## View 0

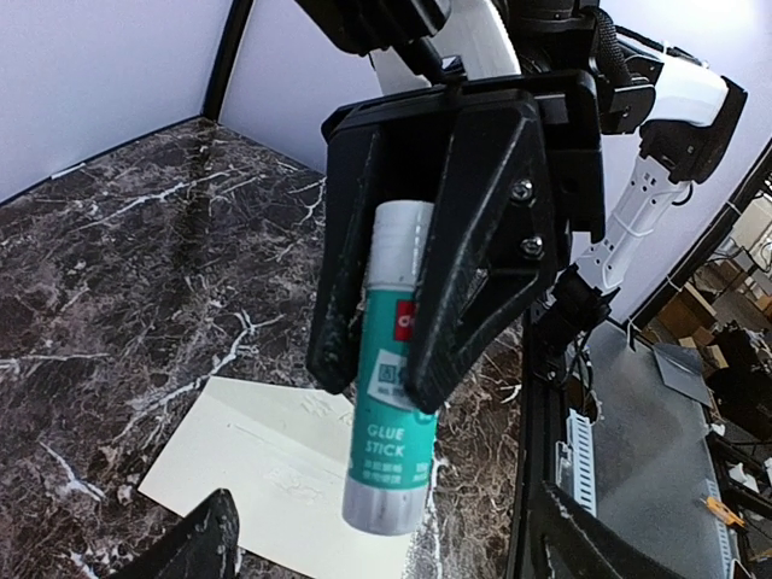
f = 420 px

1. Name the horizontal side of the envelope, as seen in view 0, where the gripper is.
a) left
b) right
b) right
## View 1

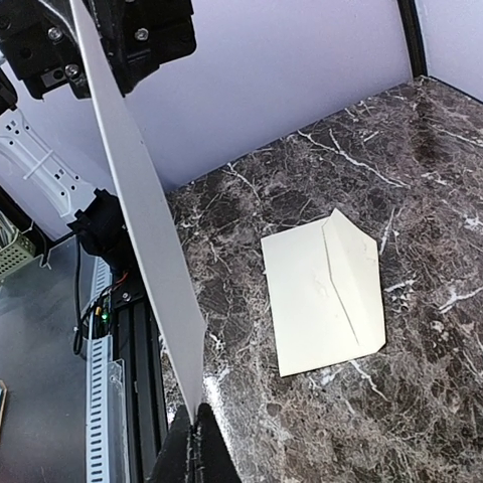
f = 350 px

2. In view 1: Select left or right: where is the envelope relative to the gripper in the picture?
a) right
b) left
a) right
